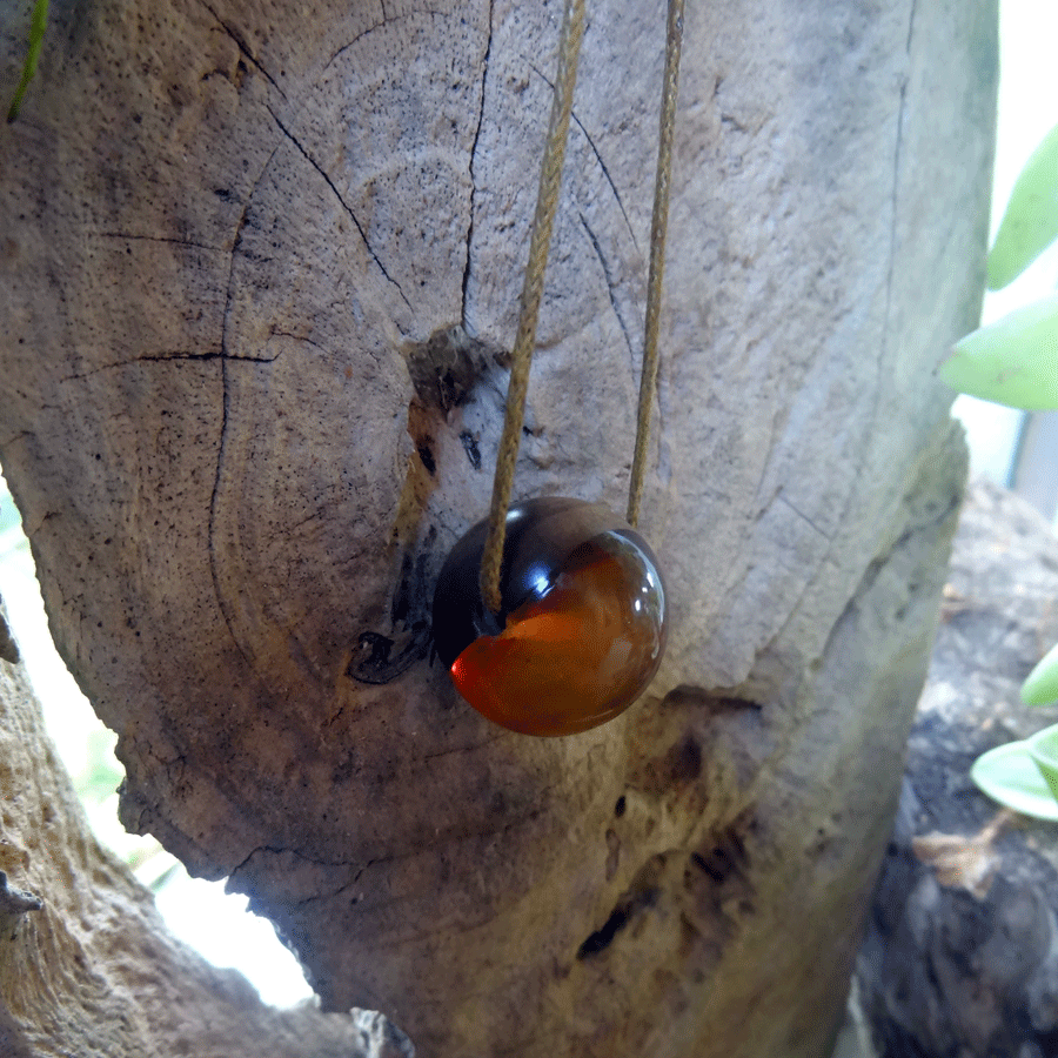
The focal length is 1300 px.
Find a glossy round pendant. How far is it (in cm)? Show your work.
Pixel: (554, 620)
Opposite edges: (476, 709), (631, 528)
Span in the image = √((631 - 476)² + (709 - 528)²) = 238 px
Actual span ≈ 2.4 cm
Distance from the camera = focal length · actual span / span in the image = 1300 · 2.4 / 238 = 13.1 cm
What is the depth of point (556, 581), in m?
0.130
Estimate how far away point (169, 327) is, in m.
0.129
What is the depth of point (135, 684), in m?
0.134
